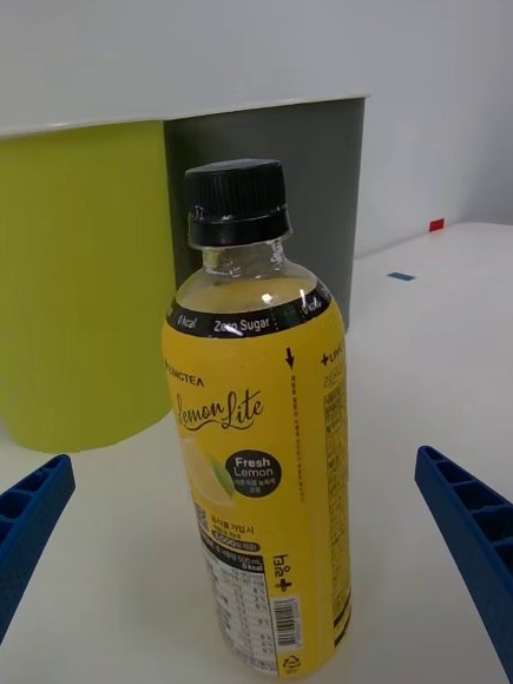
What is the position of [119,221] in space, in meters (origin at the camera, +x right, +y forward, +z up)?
(-0.090, 0.300, 0.079)

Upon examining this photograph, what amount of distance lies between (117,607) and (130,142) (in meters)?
0.267

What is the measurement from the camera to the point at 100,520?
0.957ft

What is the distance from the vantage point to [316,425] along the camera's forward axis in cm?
14.7

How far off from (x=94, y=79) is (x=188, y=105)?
0.337ft

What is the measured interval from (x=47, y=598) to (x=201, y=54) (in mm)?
515

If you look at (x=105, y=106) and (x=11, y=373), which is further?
(x=105, y=106)

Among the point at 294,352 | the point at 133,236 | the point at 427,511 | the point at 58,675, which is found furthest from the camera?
the point at 133,236

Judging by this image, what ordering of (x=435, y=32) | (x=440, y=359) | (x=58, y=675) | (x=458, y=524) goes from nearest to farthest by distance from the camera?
(x=458, y=524) → (x=58, y=675) → (x=440, y=359) → (x=435, y=32)

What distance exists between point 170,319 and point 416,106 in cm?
70.8

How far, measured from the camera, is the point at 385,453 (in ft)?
1.065

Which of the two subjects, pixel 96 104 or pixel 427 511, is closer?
pixel 427 511

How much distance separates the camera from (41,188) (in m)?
0.261

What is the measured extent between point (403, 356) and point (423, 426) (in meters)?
0.110

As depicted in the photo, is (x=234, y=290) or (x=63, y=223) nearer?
(x=234, y=290)

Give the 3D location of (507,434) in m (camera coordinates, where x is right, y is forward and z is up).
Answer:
(0.177, 0.329, -0.065)

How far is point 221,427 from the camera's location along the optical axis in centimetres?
14.3

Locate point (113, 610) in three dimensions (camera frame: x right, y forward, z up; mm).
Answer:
(-73, 237, -137)

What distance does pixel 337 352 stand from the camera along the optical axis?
14.7cm

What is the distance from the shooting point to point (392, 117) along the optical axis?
2.219ft

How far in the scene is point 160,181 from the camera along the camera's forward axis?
0.334 m

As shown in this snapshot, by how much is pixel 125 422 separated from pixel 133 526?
3.75 inches

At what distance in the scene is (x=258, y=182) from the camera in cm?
12.5
